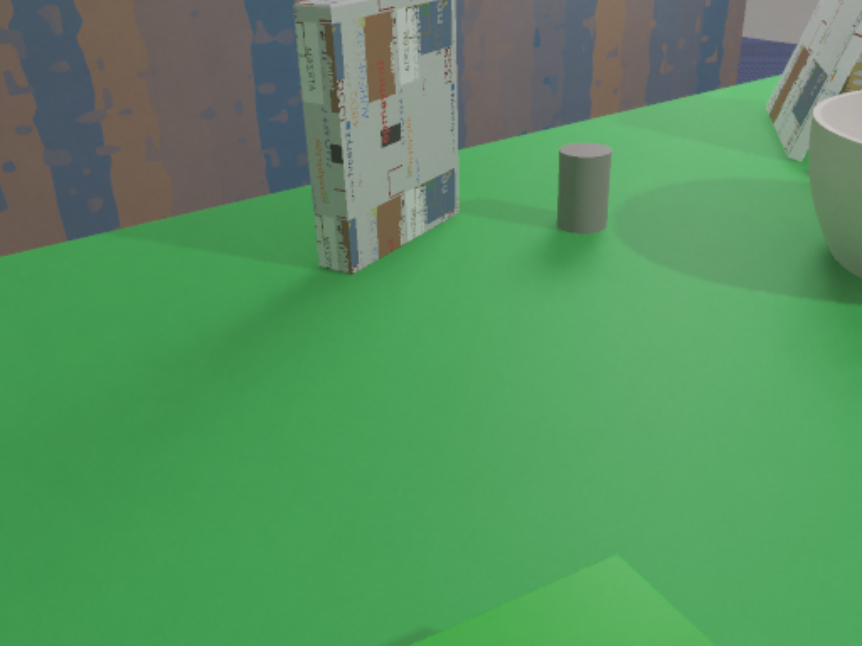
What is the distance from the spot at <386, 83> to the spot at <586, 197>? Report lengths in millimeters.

85

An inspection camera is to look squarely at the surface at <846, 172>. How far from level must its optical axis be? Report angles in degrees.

5

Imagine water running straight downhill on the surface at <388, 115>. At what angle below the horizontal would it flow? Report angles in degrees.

90

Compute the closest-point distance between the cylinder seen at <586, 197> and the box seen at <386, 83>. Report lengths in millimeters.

39

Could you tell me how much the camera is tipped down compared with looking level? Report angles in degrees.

27

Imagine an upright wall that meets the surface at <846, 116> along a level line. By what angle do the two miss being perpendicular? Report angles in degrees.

86

